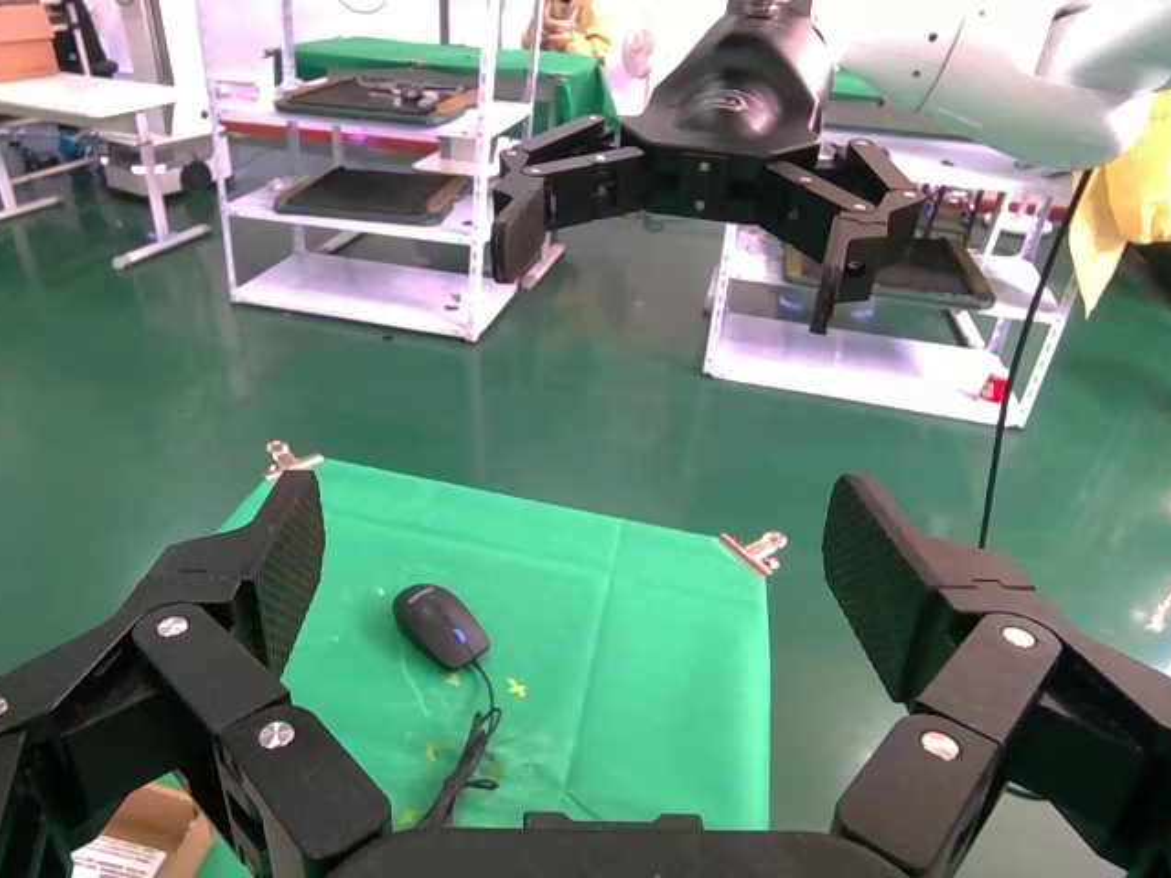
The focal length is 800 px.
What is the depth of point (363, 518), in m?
0.874
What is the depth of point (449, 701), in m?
0.684
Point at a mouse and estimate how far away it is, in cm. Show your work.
Pixel: (440, 626)
Endpoints: (418, 646), (462, 602)
Size in pixels = √((462 - 418)² + (646 - 602)²) = 62 px
Real size ≈ 5.5 cm
Depth = focal length · real size / size in pixels = 800 · 5.5 / 62 = 71.0 cm
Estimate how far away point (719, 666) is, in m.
0.733
